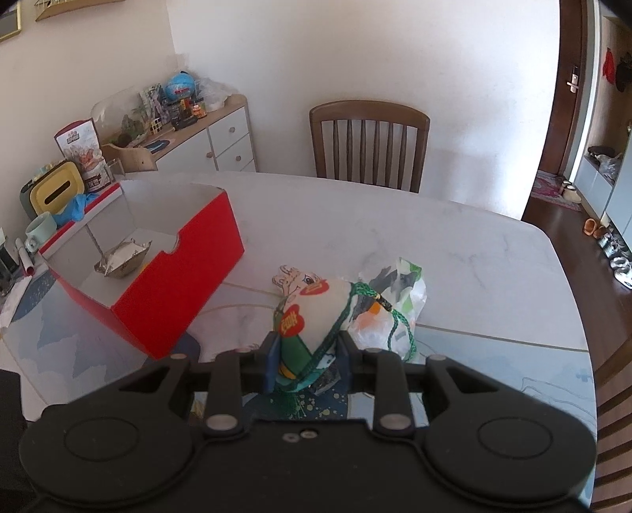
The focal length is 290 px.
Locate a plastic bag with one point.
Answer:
(391, 300)

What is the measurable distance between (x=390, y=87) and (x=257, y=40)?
547mm

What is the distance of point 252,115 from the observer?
1122 mm

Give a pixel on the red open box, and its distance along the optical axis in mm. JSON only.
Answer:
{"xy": [158, 268], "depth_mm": 265}

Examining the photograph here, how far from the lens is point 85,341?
318 millimetres

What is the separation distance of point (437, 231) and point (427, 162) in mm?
776

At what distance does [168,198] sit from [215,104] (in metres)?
0.829

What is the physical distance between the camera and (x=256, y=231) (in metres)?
0.453

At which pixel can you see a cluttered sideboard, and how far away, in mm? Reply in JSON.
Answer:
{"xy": [178, 134], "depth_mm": 843}

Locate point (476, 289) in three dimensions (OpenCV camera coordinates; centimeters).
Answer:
(21.9, 2.6, 35.3)

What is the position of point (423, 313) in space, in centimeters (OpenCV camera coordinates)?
(13.3, 5.1, 33.6)

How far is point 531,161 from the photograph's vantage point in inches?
34.73

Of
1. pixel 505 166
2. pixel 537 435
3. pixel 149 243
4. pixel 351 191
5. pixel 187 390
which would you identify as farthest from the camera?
pixel 505 166

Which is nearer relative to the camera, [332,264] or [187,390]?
[187,390]

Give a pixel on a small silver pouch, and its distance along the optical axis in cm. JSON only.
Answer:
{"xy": [123, 261], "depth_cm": 36.8}

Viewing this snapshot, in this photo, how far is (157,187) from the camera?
408mm

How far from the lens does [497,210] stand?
3.602 feet

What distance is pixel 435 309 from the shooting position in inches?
13.30

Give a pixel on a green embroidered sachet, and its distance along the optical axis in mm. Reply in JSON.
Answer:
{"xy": [312, 316], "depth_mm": 126}

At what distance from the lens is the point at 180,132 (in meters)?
0.858

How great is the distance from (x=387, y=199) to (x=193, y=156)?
696mm
